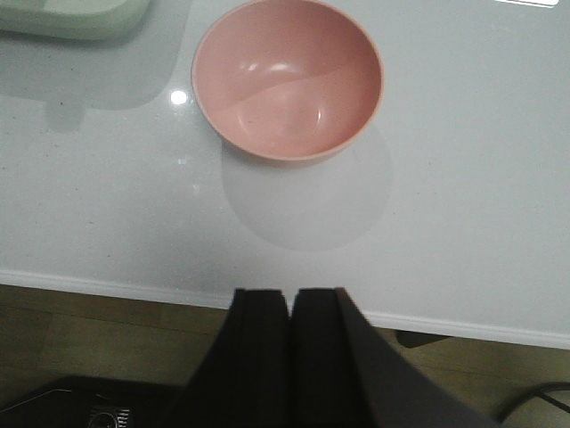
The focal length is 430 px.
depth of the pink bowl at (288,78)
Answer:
The camera is 0.356 m from the pink bowl at (288,78).
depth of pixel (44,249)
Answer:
The camera is 0.315 m from pixel (44,249).
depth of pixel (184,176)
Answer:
The camera is 0.340 m from pixel (184,176).
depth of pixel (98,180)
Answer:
The camera is 0.335 m from pixel (98,180).
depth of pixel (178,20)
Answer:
The camera is 0.388 m from pixel (178,20).
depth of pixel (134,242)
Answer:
The camera is 0.320 m from pixel (134,242).
